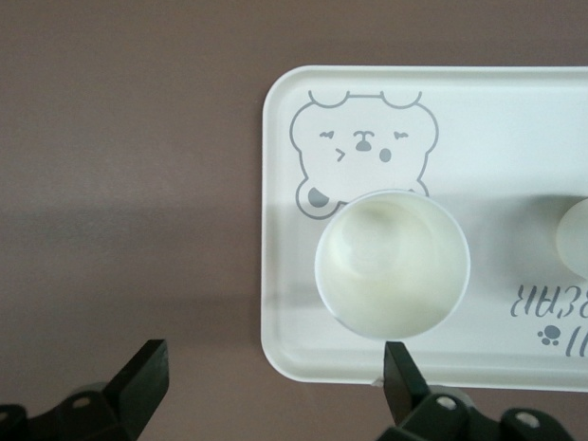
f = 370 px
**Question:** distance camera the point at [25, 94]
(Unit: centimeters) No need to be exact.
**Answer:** Estimated at 27 cm.

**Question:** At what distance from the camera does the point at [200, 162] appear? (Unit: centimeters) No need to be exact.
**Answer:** Somewhere near 27 cm.

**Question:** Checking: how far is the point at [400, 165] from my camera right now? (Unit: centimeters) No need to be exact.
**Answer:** 26 cm from the camera.

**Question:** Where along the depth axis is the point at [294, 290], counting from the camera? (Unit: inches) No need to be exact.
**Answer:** Roughly 11 in from the viewpoint.

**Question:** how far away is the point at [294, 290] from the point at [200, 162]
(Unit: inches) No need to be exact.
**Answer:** Straight line: 5 in.

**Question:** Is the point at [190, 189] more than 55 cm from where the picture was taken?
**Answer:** nope

